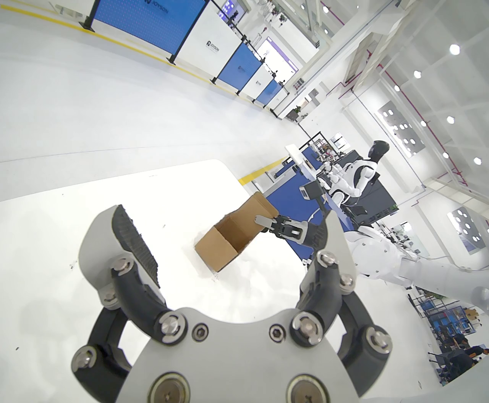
Query: Quick one: is the brown carton at pixel (216, 241) under 2 in wide?
Result: Nope.
Query: Length of the brown carton at pixel (216, 241) (longest side) (inches)?
Result: About 8.1 in.
Query: I'd like the distance from the camera to the brown carton at pixel (216, 241). Give it in inches.
Result: About 15.9 in.
